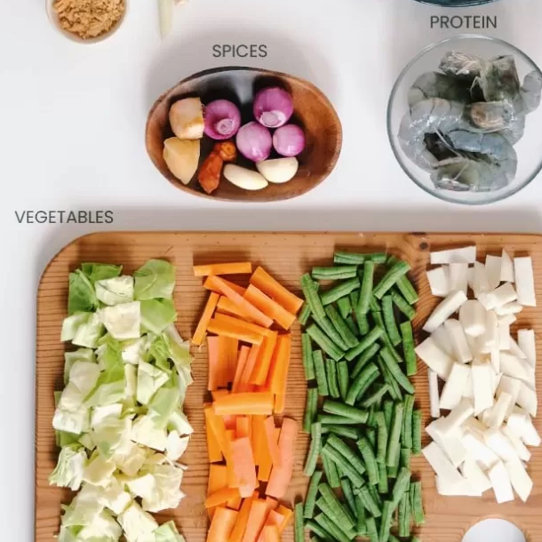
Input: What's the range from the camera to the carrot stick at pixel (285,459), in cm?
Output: 108.5 centimeters
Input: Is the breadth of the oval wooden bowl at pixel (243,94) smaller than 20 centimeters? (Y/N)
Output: Y
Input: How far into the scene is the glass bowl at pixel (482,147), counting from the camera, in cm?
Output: 101.5 centimeters
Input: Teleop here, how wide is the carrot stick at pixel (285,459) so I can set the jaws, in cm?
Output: 1.3 centimeters
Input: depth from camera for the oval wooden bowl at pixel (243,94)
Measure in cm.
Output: 109.6 centimeters
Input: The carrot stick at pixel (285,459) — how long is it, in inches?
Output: 3.0 inches
